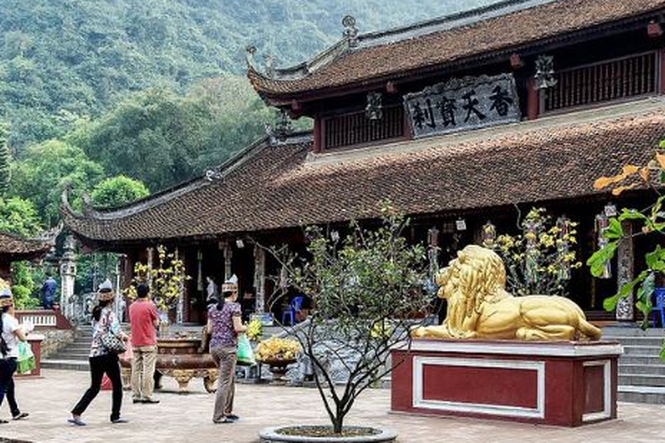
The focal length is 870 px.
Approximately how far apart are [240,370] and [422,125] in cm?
794

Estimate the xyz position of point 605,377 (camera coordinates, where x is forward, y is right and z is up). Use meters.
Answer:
(8.55, 2.69, -1.54)

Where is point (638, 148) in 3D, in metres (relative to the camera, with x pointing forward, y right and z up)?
(15.32, 5.35, 1.27)

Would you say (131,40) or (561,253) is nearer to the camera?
(561,253)

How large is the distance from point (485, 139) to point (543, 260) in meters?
3.59

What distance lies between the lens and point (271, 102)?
892 inches

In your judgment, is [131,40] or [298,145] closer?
[298,145]

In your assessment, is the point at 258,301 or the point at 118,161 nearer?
the point at 258,301

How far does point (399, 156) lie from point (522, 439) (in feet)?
43.1

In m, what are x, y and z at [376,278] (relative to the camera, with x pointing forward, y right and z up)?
(7.59, 0.38, -0.50)

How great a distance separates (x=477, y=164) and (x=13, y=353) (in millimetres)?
11526

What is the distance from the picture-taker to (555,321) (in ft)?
27.6

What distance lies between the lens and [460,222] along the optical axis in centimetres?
1706

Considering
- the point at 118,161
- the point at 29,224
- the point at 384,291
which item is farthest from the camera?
the point at 118,161

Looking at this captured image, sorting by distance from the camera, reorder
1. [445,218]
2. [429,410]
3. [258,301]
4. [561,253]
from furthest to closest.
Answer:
1. [258,301]
2. [445,218]
3. [561,253]
4. [429,410]

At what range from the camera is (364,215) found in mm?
17515

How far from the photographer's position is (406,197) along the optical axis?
58.3ft

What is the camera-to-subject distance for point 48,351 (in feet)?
66.4

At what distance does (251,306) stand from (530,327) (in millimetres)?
14752

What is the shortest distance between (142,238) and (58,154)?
32.4m

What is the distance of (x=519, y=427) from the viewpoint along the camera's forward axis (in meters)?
8.05

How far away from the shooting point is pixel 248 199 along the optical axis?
21.5 m

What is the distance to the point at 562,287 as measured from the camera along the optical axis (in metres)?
14.9
